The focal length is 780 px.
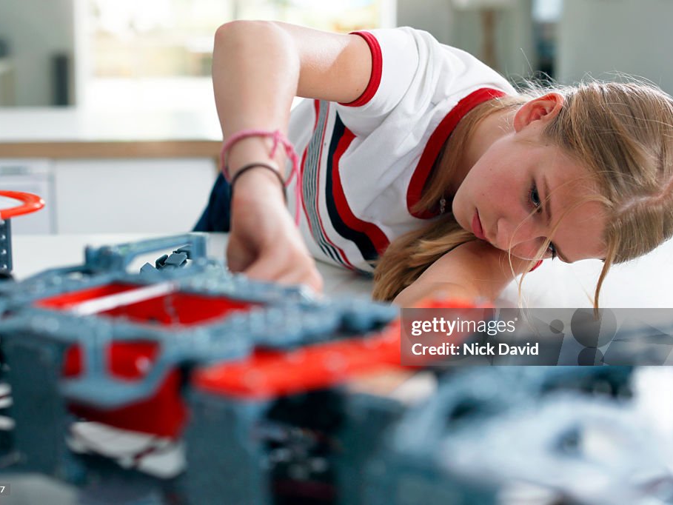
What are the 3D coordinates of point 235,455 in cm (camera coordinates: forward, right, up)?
(29, -4, -7)

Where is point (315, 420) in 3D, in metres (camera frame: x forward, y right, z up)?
(0.35, -0.01, -0.08)

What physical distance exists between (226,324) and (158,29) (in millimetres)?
2601

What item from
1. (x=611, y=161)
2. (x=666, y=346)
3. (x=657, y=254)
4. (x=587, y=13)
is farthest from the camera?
(x=587, y=13)

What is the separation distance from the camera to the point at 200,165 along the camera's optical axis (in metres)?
1.75

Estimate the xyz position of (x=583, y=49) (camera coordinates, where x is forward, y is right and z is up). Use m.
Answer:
(2.50, 0.79, 0.65)

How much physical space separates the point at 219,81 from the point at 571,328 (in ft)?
1.20

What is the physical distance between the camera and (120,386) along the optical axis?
11.5 inches

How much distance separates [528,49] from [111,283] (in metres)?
2.46

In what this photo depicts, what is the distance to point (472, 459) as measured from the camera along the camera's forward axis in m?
0.26

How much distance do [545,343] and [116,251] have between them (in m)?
0.27

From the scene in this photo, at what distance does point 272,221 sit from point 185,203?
129 cm

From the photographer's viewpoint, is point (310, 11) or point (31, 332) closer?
point (31, 332)

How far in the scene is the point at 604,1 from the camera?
7.69 ft

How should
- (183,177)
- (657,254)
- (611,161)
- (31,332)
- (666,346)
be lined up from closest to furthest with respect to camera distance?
1. (31,332)
2. (666,346)
3. (611,161)
4. (657,254)
5. (183,177)

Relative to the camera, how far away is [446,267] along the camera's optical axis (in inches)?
34.1

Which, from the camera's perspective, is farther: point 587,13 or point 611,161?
point 587,13

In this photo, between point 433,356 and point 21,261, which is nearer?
point 433,356

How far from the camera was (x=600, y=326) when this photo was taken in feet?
2.12

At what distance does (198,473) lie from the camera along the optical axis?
0.98ft

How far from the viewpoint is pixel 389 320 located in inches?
14.7

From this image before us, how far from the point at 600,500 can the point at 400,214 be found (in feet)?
2.44

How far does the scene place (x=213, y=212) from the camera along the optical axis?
122 cm
